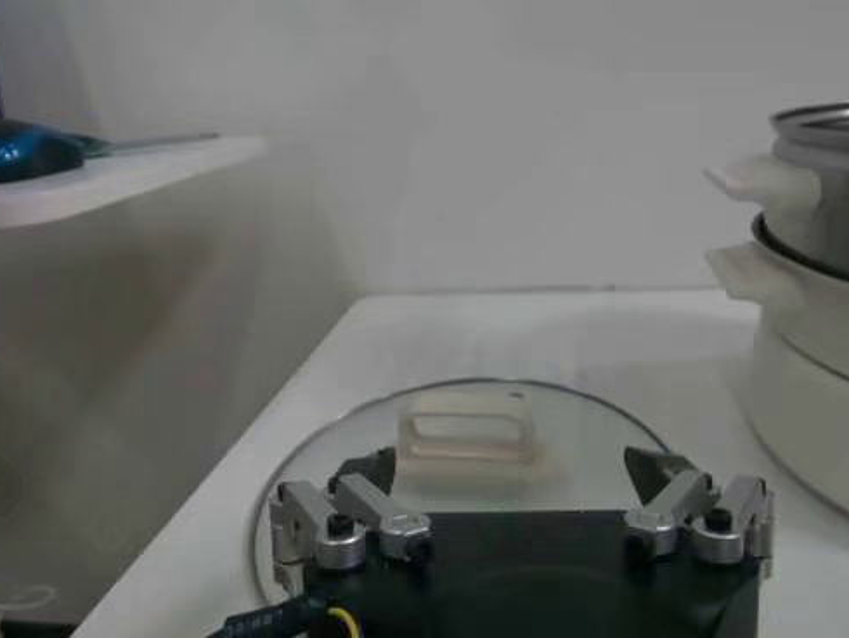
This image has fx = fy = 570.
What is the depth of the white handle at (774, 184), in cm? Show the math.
True size ≈ 5.8 cm
Edge pixels: (723, 168), (817, 198)
Apparent size = √((817 - 723)² + (198 - 168)²) = 99 px
Depth = focal length × true size / apparent size = 570 × 5.8 / 99 = 33.4 cm
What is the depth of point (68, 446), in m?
0.895
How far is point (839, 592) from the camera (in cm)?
29.3
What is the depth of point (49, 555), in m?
1.004
